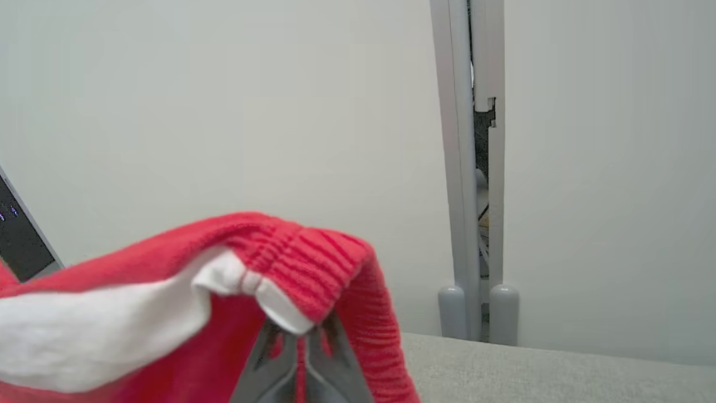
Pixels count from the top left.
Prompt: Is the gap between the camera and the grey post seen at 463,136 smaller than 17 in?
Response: No

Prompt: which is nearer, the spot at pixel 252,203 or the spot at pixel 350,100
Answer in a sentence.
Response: It's the spot at pixel 350,100.

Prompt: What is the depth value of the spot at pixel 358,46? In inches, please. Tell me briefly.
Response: Around 21.0 in.

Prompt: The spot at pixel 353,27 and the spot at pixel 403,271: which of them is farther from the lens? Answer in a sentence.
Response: The spot at pixel 403,271 is the farther one.

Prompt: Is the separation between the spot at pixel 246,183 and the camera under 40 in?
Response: Yes

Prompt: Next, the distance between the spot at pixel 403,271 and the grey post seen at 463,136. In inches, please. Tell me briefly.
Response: Estimated: 8.3 in.

